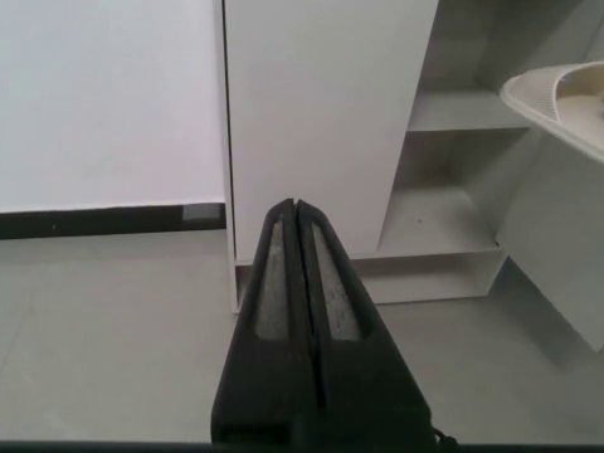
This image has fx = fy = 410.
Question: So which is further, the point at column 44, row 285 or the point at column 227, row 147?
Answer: point at column 44, row 285

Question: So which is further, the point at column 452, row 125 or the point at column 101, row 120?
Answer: point at column 101, row 120

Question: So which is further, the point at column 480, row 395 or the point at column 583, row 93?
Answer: point at column 480, row 395

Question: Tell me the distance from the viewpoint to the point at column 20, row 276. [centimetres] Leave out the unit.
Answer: 65.6

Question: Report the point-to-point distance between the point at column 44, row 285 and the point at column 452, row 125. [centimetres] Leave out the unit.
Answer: 68.1

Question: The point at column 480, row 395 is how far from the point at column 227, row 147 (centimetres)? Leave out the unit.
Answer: 49.8

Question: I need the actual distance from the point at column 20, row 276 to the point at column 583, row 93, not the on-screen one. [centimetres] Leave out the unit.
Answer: 80.8

